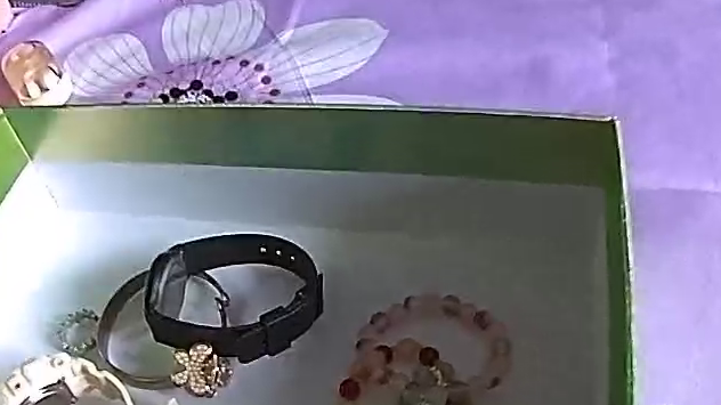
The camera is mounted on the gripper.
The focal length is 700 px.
How much is the width of the black watch?
about 70 mm
The black watch is how far from the camera?
about 261 mm
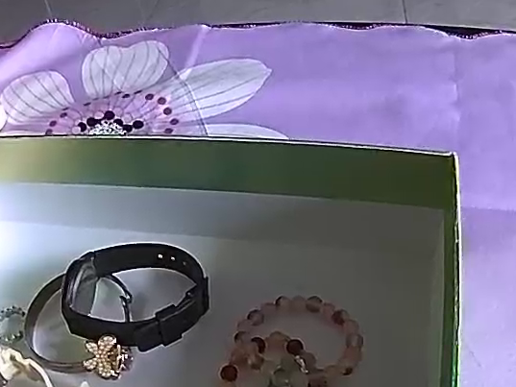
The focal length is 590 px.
The black watch is how far from the camera?
about 266 mm
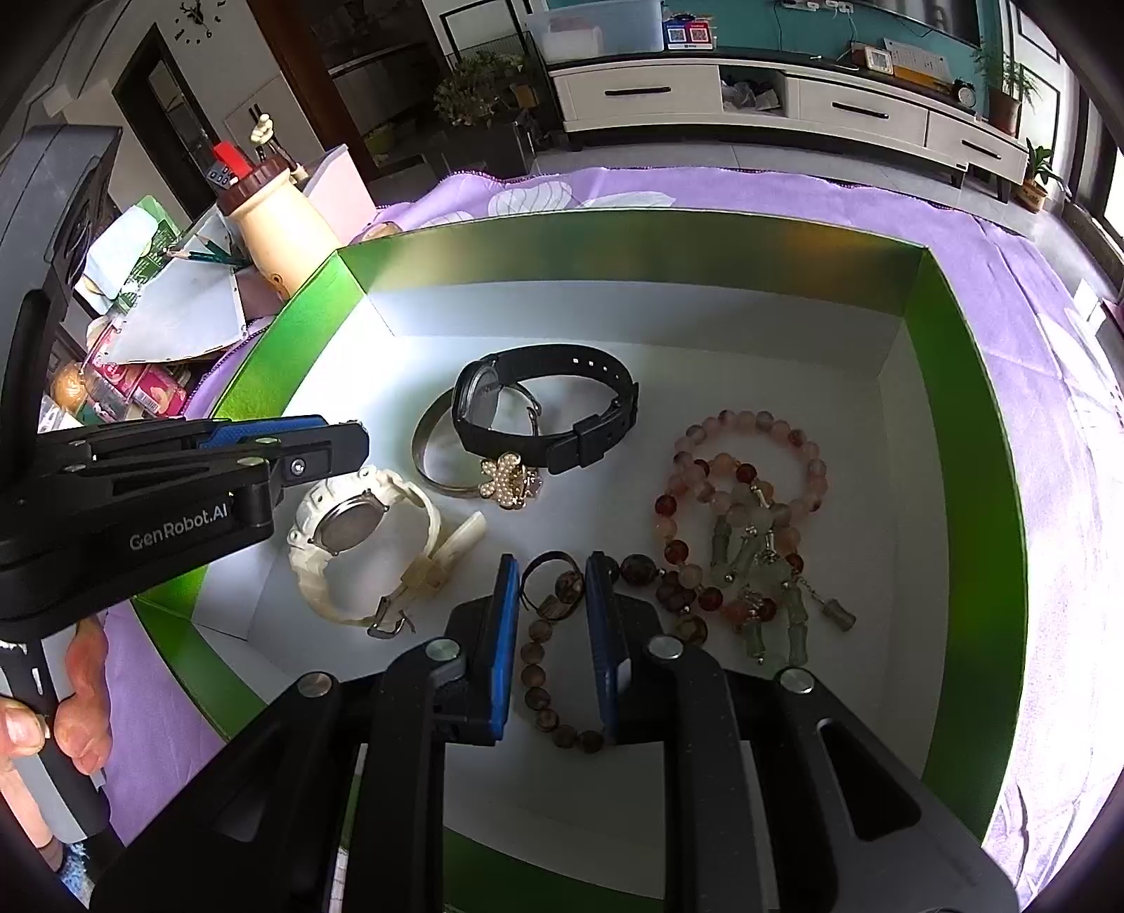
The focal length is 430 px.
The black watch at <583, 445> is how far from the camera?
about 154 mm
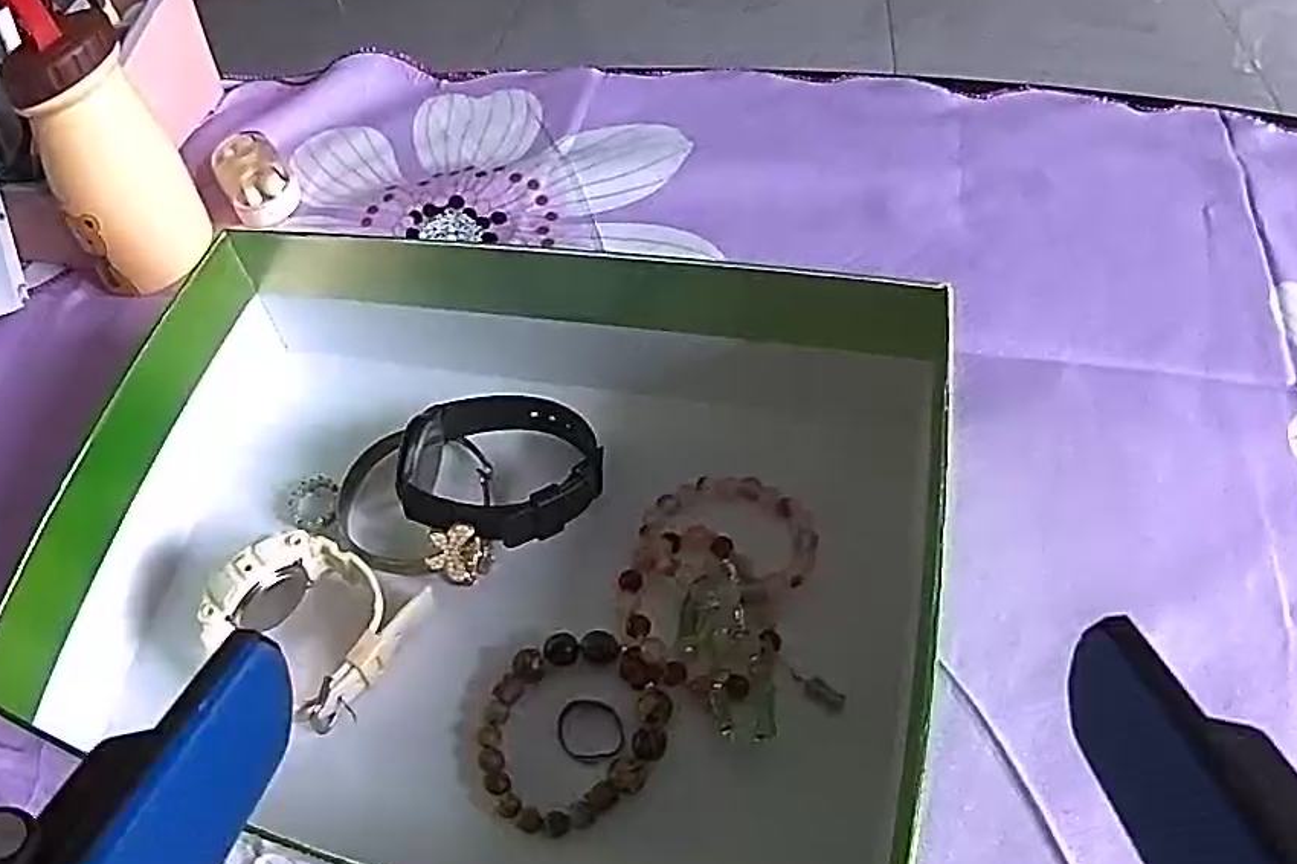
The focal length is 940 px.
The black watch is how far from the camera?
about 308 mm
